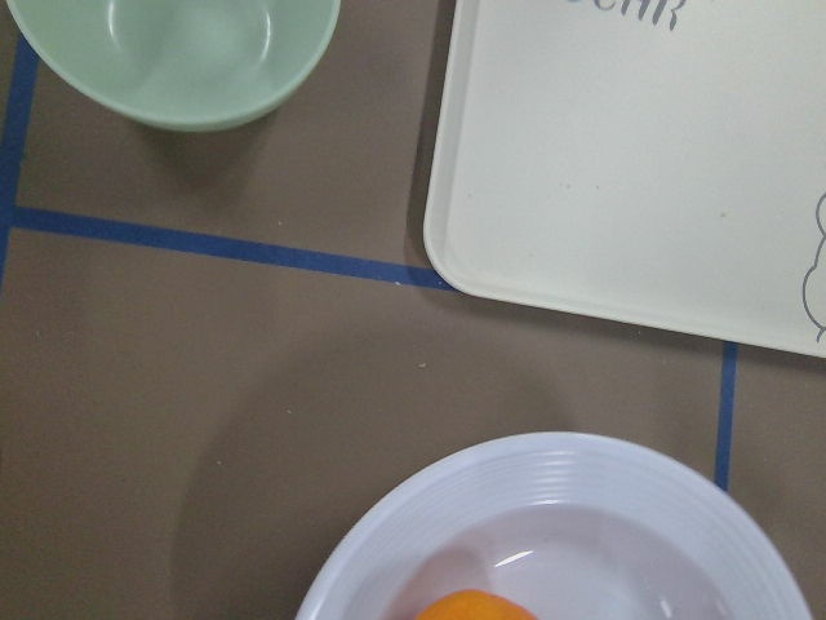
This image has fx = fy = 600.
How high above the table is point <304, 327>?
about 0.0 cm

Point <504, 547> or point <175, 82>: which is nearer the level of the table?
point <175, 82>

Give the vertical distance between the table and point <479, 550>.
about 4.8 cm

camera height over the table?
about 31.1 cm

